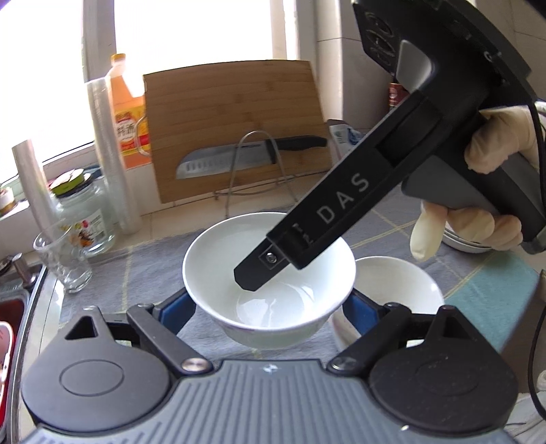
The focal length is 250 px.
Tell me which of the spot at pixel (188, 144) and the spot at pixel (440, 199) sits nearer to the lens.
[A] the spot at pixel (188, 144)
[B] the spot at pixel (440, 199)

[B]

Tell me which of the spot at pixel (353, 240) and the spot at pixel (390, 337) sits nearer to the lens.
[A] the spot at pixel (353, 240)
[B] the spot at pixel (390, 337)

[B]

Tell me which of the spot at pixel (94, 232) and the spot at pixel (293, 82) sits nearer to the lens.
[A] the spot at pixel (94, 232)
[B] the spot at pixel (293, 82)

[A]

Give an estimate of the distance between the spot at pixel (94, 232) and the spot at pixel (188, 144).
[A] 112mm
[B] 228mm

[B]

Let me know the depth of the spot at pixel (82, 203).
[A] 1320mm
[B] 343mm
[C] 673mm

[B]

